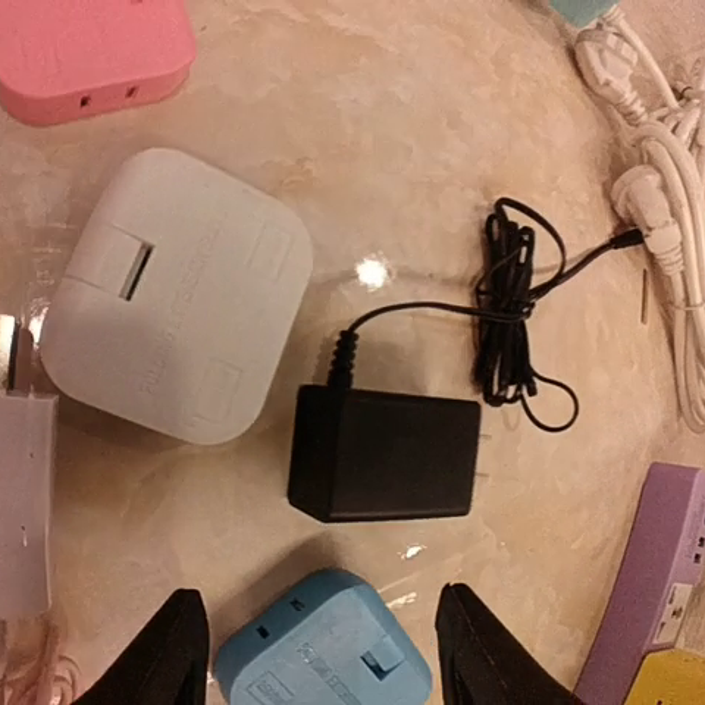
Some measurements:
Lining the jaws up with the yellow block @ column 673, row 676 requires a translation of 0.166 meters right and 0.122 meters down.
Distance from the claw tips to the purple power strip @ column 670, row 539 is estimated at 0.216 meters.
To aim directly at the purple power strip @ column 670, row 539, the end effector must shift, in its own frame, down.
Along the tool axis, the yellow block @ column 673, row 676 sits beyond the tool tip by 0.021 meters.
